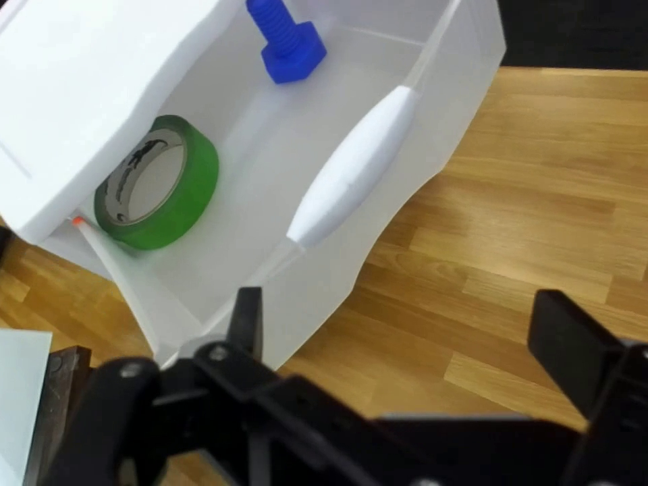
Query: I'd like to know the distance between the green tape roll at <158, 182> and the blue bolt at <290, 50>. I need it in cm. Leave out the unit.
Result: 14
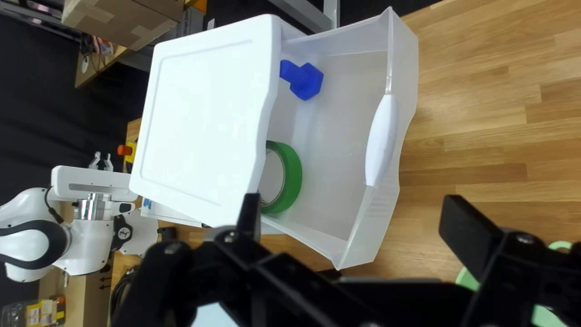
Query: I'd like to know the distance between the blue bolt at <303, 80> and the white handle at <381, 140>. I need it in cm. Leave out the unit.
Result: 18
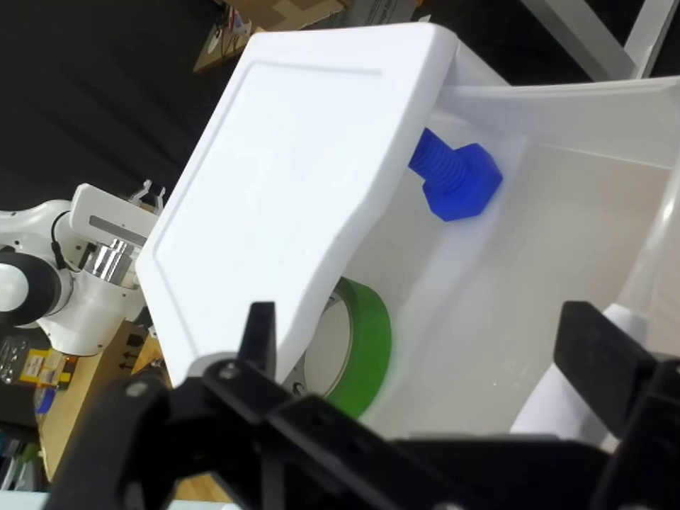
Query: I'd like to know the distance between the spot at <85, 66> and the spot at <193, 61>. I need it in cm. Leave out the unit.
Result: 42
